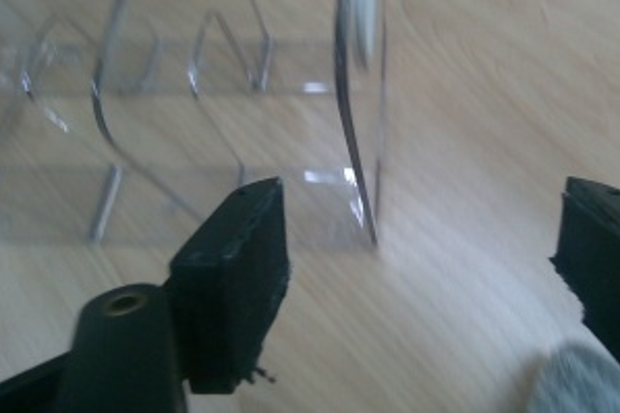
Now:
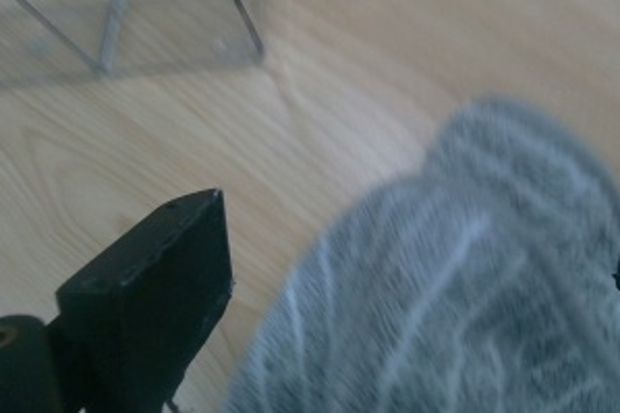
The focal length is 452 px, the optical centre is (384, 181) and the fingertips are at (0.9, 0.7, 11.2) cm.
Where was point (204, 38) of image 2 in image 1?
[322, 219]
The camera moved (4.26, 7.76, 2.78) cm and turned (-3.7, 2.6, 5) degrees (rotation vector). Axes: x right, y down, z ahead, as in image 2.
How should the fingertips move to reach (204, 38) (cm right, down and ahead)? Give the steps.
Match in image 1: (322, 219)
Lens distortion: small
With the camera's turn undone = (322, 219) rotated by (3.7, -2.6, -5) degrees = (304, 196)
Parallax in y = 196 - 38 = 158 px
Pixels from centre = 196 - 181 = 15 px
Depth = (focal length * move down - pixels from centre * move ahead) / parallax = (452 * 7.76 - 15 * 2.78) / 158 = (3507.52 - 41.7) / 158 = 3465.82 / 158 = 21.9 cm
Right of the camera = (x - centre x) * depth / focal length = (204 - 384) * 21.9 / 452 = -8.7 cm
Down from the camera = (y - centre y) * depth / focal length = (38 - 181) * 21.9 / 452 = -6.9 cm
Offset = (right, down, depth) - fingertips = (-8.7, -6.9, 21.9) - (0.9, 0.7, 11.2) = (-9.6, -7.6, 10.7) cm
Would the fingertips close on that exact spot? no
